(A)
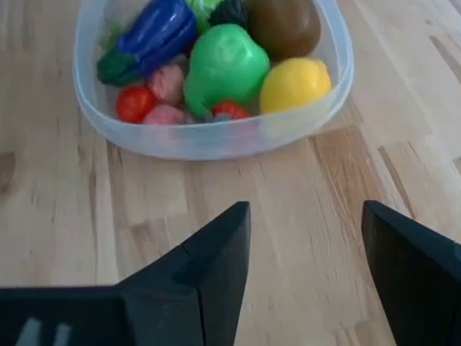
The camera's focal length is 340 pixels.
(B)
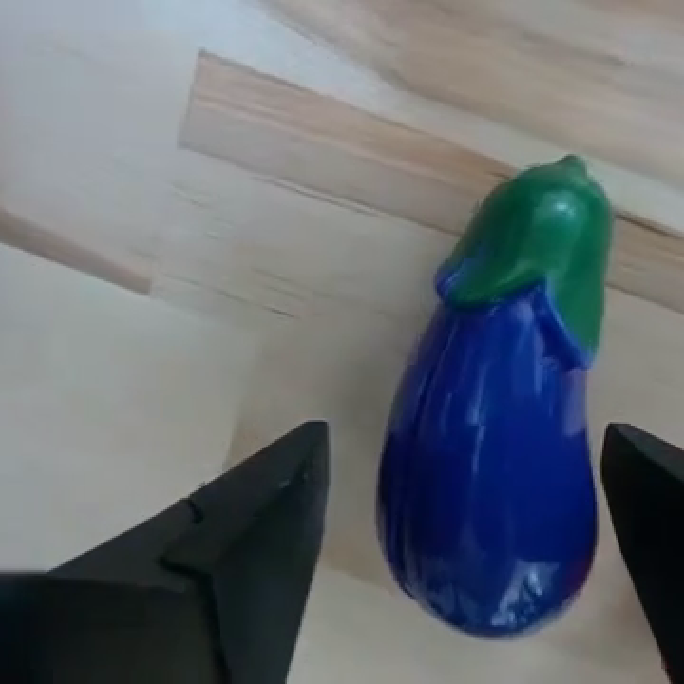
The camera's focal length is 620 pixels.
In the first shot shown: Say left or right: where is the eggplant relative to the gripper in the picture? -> left
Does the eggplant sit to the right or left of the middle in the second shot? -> right
